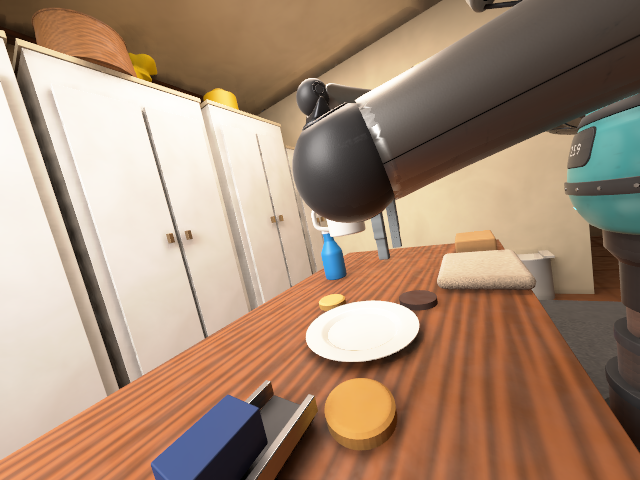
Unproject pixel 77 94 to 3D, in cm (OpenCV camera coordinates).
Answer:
(-120.4, -72.2, 111.7)

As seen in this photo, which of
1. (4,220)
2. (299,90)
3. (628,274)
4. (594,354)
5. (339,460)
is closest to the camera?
(339,460)

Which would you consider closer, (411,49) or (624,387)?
(624,387)

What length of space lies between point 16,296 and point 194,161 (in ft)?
3.542

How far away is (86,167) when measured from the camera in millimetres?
1114

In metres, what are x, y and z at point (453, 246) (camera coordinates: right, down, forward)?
(0.665, 0.032, 1.120)

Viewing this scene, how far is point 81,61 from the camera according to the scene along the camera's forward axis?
116.0 cm

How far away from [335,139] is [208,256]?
1650 millimetres

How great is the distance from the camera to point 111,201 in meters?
1.179

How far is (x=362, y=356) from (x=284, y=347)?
0.203 metres

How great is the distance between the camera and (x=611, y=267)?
213.6 cm

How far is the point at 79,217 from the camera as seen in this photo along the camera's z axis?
3.600 feet

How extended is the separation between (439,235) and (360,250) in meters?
0.878

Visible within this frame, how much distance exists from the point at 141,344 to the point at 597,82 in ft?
5.537

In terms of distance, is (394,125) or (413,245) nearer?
(394,125)

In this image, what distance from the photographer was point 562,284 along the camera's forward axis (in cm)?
186.1

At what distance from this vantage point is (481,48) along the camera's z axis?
0.122 meters

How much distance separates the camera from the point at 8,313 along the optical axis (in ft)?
2.859

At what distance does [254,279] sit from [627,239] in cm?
190.2

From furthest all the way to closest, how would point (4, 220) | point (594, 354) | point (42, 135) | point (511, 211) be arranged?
point (511, 211) → point (594, 354) → point (42, 135) → point (4, 220)

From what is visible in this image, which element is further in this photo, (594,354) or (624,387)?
(594,354)

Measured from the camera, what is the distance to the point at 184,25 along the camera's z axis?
1.753 m

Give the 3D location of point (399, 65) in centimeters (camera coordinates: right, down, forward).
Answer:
(76.1, -167.0, 215.3)
